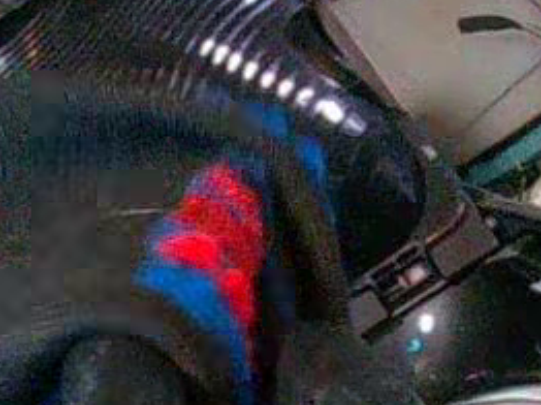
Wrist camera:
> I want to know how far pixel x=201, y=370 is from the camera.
roughly 3.1 inches
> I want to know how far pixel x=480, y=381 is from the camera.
roughly 25.6 inches
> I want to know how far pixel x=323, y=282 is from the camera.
roughly 4.6 inches
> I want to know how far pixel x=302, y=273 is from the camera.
roughly 4.5 inches
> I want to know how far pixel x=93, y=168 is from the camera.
roughly 4.5 inches
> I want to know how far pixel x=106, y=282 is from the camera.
roughly 3.4 inches
